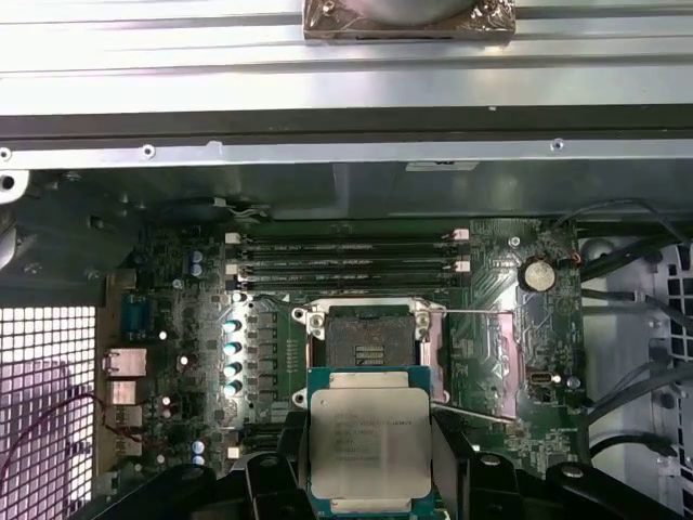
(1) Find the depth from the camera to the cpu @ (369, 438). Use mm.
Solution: 151 mm
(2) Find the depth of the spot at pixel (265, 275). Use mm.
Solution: 289 mm
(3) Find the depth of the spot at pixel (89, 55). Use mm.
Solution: 325 mm
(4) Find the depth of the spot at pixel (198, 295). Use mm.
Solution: 290 mm
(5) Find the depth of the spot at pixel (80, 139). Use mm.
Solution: 145 mm
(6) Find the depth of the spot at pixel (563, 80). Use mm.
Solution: 320 mm
